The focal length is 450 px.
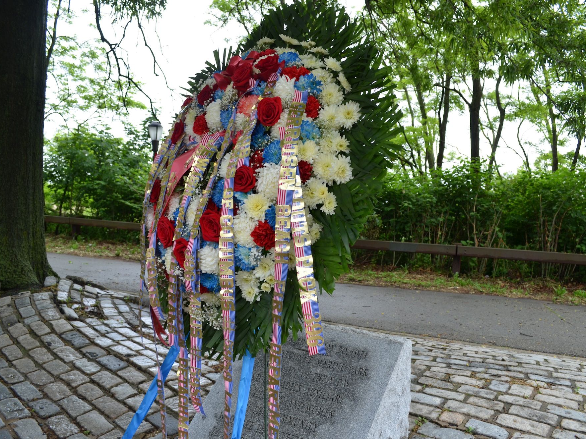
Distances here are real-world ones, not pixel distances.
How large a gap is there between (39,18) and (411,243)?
6779 millimetres

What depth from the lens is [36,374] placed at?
3.56 m

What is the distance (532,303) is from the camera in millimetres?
6699

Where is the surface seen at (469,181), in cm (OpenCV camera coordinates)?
(343, -75, 870)

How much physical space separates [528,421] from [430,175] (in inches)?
282

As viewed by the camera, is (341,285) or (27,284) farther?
(341,285)

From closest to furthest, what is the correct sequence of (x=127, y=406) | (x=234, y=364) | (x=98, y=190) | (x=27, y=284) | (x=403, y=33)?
(x=234, y=364) → (x=127, y=406) → (x=27, y=284) → (x=403, y=33) → (x=98, y=190)

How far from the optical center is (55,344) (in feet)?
13.1

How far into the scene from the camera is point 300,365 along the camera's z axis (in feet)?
8.07

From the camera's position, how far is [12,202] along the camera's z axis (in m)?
5.08

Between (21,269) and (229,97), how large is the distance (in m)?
4.06

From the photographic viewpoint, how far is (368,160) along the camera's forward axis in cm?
206

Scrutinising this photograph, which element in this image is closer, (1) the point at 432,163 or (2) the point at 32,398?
(2) the point at 32,398

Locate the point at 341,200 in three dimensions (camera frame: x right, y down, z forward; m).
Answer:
(0.22, -0.09, 2.01)

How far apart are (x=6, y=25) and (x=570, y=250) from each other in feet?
29.9

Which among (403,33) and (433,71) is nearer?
(403,33)

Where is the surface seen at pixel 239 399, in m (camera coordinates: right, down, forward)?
(-0.24, 0.82, 2.04)

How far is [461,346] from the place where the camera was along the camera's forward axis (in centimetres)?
473

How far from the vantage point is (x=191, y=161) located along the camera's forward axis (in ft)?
7.49

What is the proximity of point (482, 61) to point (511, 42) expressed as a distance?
1.09 metres

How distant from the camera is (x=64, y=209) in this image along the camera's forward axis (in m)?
13.3

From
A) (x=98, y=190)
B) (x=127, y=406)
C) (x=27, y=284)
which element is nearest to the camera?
(x=127, y=406)

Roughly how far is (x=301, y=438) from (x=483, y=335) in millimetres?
3748
